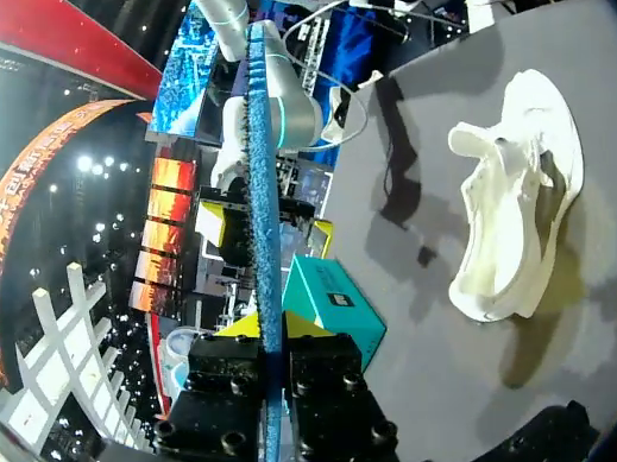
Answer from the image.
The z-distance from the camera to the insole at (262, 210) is 0.07 metres.
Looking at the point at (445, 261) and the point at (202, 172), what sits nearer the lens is the point at (445, 261).
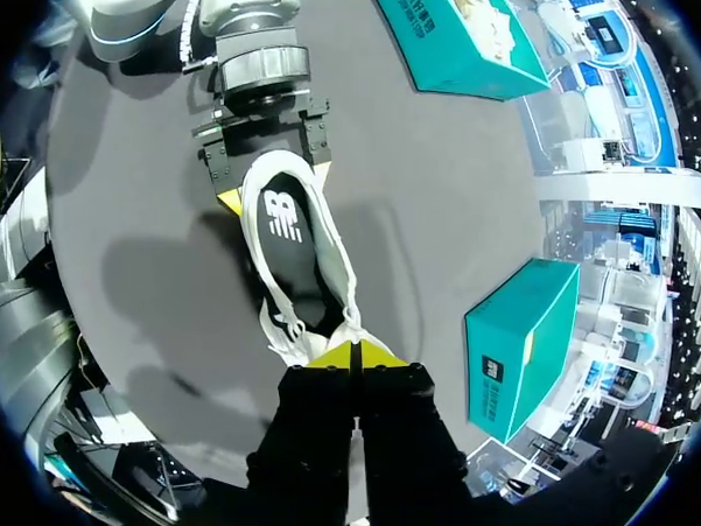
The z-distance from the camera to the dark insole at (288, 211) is 0.25 metres.
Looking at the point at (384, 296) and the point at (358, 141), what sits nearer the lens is the point at (358, 141).
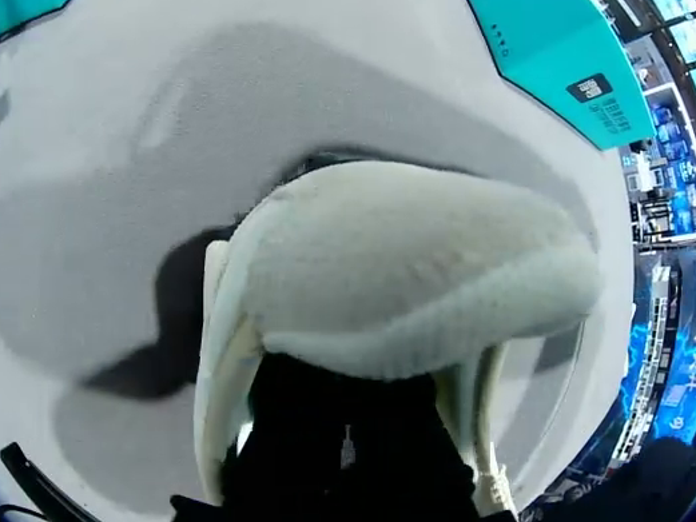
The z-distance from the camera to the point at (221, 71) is 0.12 metres.
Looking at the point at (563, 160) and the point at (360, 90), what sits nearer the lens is the point at (360, 90).
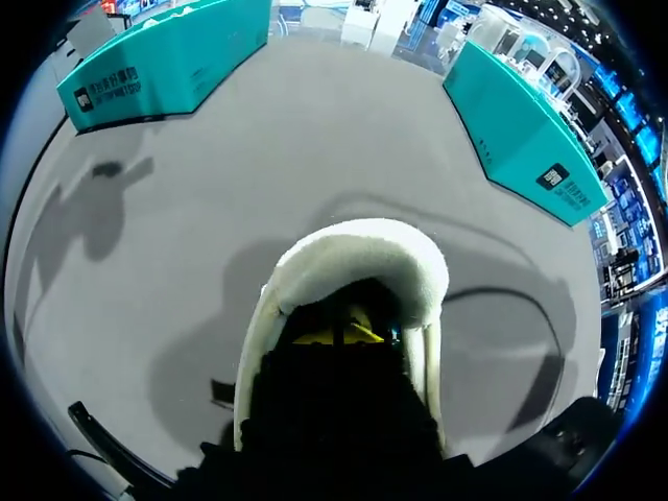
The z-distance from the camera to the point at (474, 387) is 0.14 metres.
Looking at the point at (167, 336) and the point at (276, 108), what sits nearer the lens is the point at (167, 336).
